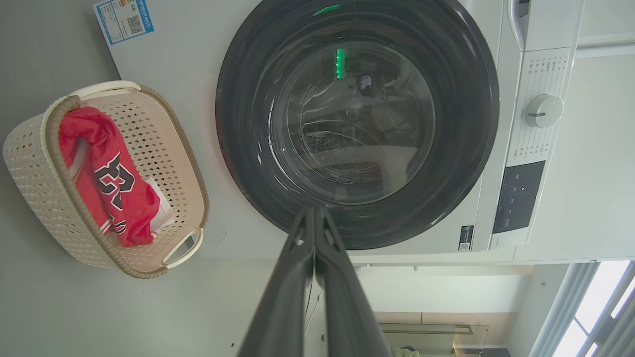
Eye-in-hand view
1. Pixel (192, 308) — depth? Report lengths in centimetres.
62.2 centimetres
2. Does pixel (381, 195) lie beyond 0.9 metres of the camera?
no
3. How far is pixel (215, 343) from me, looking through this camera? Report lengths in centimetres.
69.5 centimetres
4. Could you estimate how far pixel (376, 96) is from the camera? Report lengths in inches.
17.2 inches
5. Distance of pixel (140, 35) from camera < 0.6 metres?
yes
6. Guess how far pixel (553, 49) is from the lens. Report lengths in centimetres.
34.2 centimetres
